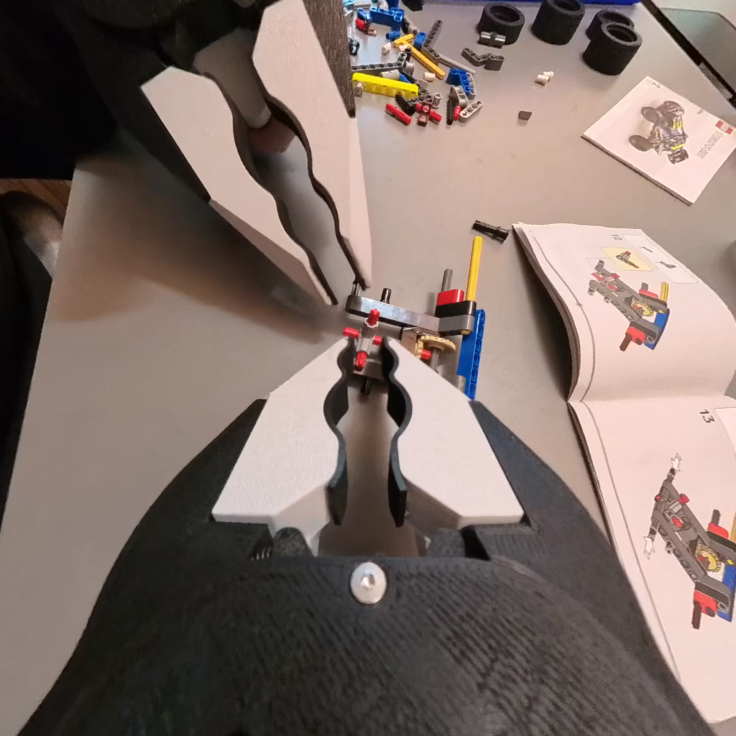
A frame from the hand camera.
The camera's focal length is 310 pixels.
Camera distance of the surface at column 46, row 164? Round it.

Roughly 8 inches

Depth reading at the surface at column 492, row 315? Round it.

Roughly 7 inches

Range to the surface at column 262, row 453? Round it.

Roughly 3 inches

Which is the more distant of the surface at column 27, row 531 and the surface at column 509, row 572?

The surface at column 27, row 531

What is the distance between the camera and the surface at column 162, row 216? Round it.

Roughly 7 inches

